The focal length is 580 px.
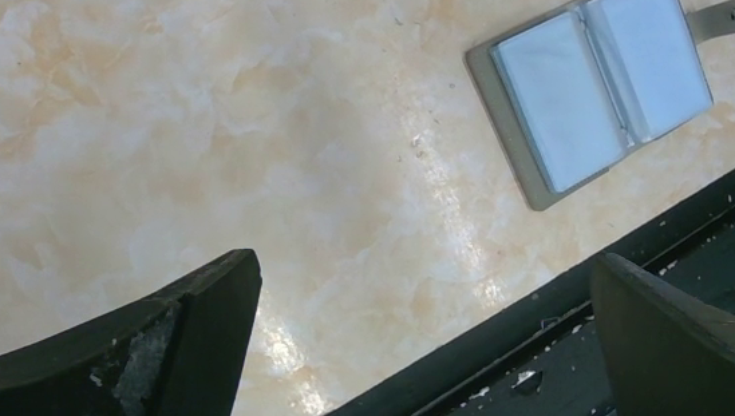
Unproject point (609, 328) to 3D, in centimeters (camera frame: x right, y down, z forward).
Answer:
(5.6, 2.8, 12.9)

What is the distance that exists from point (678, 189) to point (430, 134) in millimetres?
186

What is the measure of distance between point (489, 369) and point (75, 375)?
0.990ft

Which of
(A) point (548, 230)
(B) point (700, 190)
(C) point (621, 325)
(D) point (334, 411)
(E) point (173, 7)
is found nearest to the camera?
(C) point (621, 325)

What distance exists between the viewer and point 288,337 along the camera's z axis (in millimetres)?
309

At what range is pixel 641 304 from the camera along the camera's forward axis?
110 mm

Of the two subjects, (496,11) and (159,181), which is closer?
(159,181)

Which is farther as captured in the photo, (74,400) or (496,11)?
(496,11)

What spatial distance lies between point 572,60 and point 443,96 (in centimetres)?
8.3

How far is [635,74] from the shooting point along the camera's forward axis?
0.343 meters

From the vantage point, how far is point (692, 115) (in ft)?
1.166

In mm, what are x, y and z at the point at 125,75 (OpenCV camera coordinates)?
(-113, -62, 281)

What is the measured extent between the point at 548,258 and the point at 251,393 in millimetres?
188

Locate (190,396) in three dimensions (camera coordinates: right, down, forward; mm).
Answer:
(-33, 35, 112)

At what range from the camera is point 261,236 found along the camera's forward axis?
0.302 meters

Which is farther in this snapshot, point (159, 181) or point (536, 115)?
point (536, 115)

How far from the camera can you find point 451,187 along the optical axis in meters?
0.329

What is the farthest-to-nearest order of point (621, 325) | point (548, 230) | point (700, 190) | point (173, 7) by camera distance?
1. point (700, 190)
2. point (548, 230)
3. point (173, 7)
4. point (621, 325)

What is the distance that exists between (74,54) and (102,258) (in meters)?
0.095

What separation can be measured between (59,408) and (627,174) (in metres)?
0.358

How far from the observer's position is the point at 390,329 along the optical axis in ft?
1.063

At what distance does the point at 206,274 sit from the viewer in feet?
0.423

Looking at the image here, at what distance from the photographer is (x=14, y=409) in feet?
0.218
